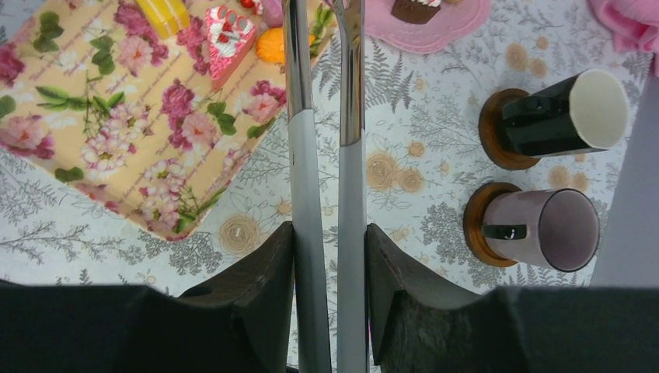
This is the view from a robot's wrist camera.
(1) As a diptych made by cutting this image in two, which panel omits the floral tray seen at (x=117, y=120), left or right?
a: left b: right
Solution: b
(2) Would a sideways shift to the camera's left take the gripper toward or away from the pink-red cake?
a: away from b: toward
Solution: b
